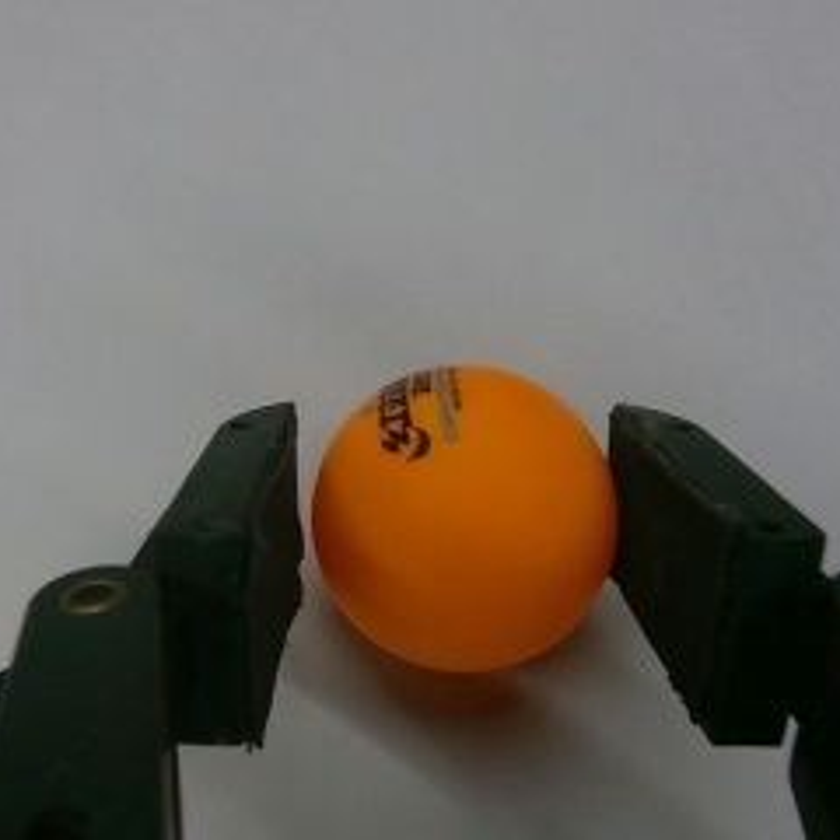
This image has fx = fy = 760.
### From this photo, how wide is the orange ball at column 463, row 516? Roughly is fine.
About 3 centimetres across.

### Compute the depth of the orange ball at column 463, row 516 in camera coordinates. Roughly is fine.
Depth: 8 centimetres.

